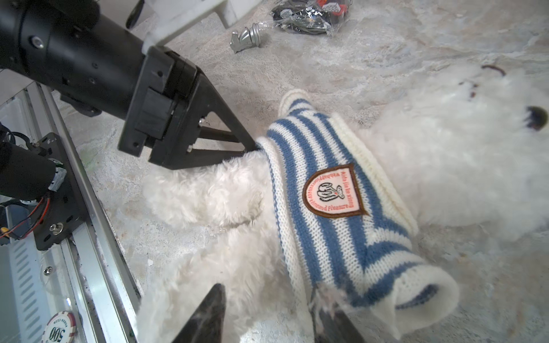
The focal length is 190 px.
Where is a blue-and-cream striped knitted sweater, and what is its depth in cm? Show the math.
Pixel: (347, 225)
Opposite edges: (285, 257), (393, 187)
Span in pixels = √((393 - 285)² + (257 - 187)²) = 129 px
Actual span ≈ 7.9 cm
Depth = focal length × actual span / span in pixels = 190 × 7.9 / 129 = 11.6 cm
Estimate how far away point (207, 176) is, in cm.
16.5
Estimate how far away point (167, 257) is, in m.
0.230
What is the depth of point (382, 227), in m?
0.112
